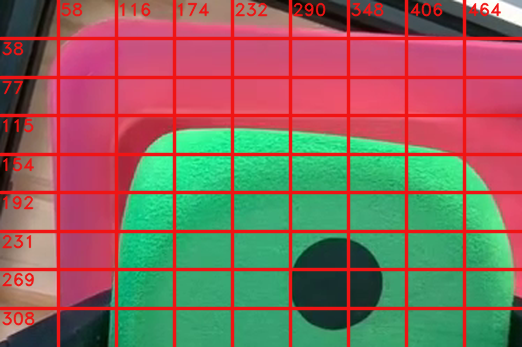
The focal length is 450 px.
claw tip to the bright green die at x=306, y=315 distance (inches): 1.1
